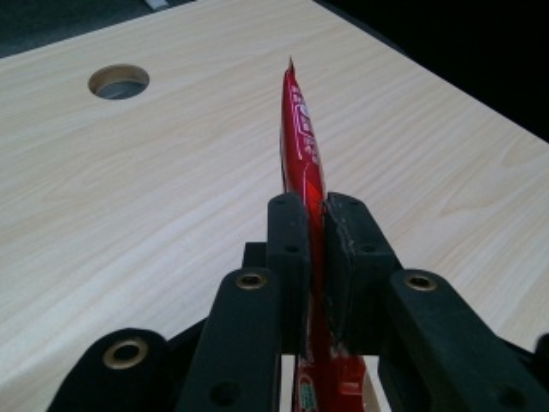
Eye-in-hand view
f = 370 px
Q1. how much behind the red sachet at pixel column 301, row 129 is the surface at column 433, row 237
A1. 13.7 cm

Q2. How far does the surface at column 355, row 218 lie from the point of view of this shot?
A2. 9.0 cm

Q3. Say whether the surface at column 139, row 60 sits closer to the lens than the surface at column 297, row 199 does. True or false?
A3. False

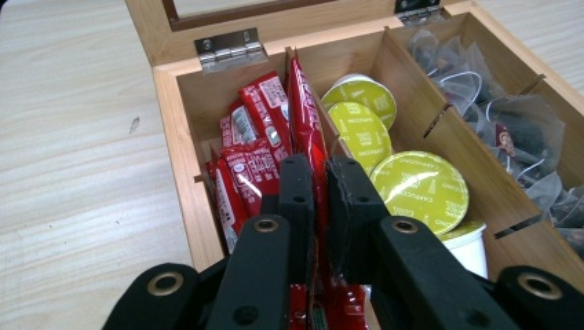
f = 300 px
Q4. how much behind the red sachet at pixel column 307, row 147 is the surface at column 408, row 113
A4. 9.6 cm

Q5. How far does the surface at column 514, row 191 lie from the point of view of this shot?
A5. 14.3 cm

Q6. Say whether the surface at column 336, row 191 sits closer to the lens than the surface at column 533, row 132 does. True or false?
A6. True

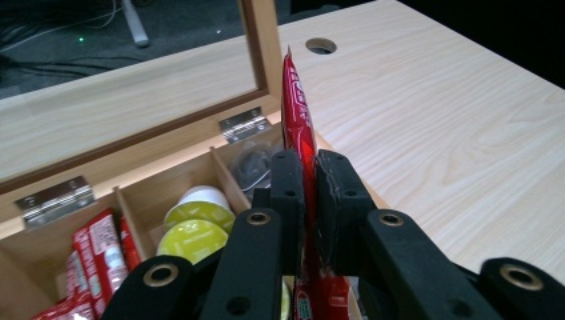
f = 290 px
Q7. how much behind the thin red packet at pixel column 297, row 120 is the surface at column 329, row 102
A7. 26.9 cm

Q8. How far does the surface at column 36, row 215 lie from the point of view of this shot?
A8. 17.9 cm

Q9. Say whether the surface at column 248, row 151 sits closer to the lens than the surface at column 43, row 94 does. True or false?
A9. True

